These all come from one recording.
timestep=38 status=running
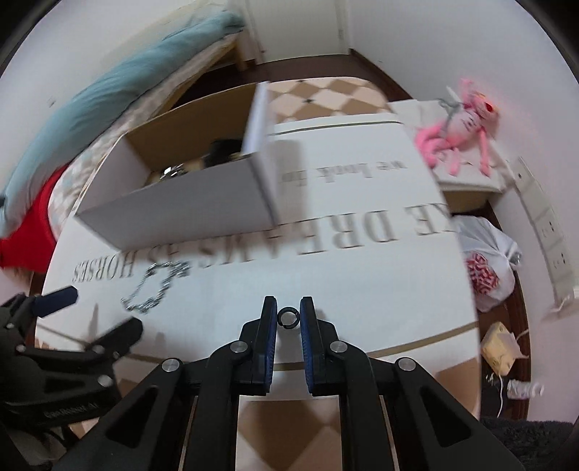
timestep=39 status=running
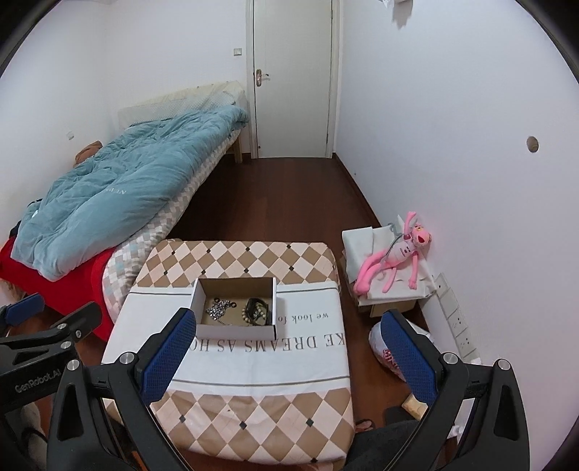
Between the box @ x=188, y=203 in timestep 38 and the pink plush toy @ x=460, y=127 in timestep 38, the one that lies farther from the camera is the pink plush toy.
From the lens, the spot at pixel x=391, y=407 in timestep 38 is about 5 centimeters away.
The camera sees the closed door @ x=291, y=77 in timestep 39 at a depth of 179 centimeters.
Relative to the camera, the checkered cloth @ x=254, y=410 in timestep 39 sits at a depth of 33 centimeters.
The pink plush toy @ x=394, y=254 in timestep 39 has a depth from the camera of 90 centimeters.
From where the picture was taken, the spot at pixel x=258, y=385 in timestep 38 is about 6 centimeters away.
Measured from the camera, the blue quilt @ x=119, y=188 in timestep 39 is 62 centimeters away.
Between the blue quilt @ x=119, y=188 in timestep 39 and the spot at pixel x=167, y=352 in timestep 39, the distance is 82 centimeters.
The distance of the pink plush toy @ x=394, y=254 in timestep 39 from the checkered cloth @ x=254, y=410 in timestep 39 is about 82 centimeters.
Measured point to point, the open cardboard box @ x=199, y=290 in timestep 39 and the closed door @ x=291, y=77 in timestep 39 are 226 centimeters apart.
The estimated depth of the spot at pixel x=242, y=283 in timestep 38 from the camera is 15 centimeters.
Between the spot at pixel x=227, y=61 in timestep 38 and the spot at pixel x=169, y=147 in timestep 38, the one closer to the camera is the spot at pixel x=169, y=147 in timestep 38.
